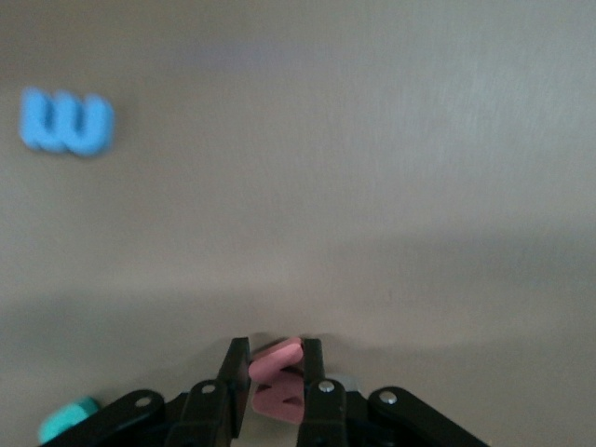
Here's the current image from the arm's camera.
Looking through the camera, the blue letter at pixel (x=66, y=122) is about 15.9cm away.
The longest measurement of the blue letter at pixel (x=66, y=122) is around 4.0cm.
The range from the camera to the red foam letter at pixel (x=279, y=370) is 15.4cm.
The width across the blue letter at pixel (x=66, y=122) works out to 2.6cm.
